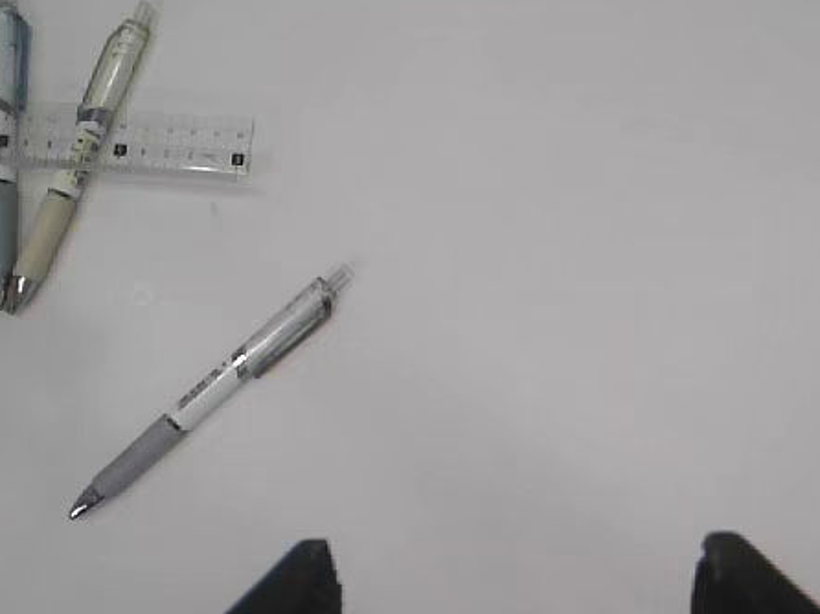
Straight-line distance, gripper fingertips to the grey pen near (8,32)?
About 39.2 cm.
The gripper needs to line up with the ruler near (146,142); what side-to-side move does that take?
Left: 15.0 cm.
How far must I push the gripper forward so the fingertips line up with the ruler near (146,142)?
About 29.9 cm.
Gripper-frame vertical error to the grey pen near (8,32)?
Up: 4.5 cm.
